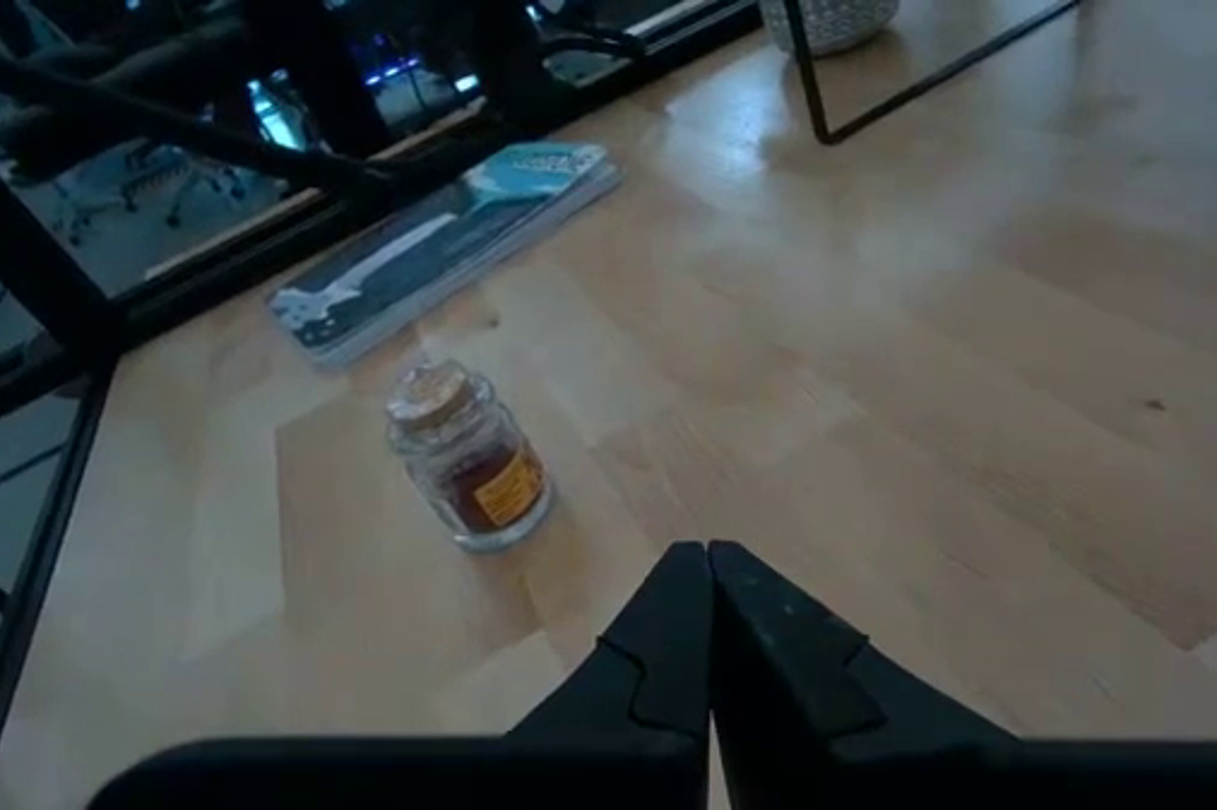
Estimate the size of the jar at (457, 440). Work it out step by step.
Actual size: about 6.8 cm
Opposite edges: (410, 370), (521, 536)
Size in pixels = sqrt((521 - 410)^2 + (536 - 370)^2) = 200 px
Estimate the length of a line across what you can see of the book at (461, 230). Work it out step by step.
Actual size: about 21.9 cm
Opposite edges: (294, 339), (595, 144)
Size in pixels = sqrt((595 - 294)^2 + (339 - 144)^2) = 359 px
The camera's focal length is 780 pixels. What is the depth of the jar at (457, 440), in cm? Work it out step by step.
Depth = focal length * actual size / size in pixels = 780 * 6.8 / 200 = 26.5 cm
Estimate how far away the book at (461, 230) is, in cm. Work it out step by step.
Depth = focal length * actual size / size in pixels = 780 * 21.9 / 359 = 47.6 cm
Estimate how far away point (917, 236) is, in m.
0.333
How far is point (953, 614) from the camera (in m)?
0.201
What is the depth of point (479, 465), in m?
0.258
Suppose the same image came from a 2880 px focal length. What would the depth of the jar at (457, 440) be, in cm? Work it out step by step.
Depth = focal length * actual size / size in pixels = 2880 * 6.8 / 200 = 97.9 cm
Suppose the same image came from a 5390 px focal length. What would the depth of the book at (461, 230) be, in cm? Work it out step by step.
Depth = focal length * actual size / size in pixels = 5390 * 21.9 / 359 = 328.8 cm
